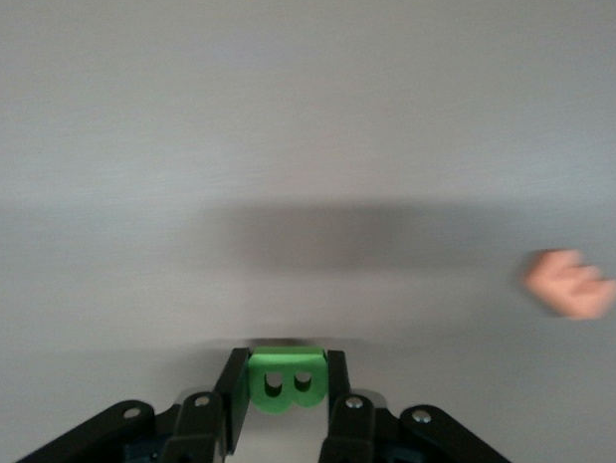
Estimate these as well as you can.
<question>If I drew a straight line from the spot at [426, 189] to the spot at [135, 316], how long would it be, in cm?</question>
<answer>13.8 cm.</answer>
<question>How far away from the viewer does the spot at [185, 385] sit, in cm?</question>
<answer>16.8 cm.</answer>
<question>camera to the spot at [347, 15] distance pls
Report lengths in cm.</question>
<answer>16.3 cm.</answer>
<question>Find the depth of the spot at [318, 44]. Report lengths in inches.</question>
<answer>6.4 in.</answer>
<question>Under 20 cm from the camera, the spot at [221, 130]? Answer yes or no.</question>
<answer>Yes.</answer>
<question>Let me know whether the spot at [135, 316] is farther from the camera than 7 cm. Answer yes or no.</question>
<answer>Yes.</answer>
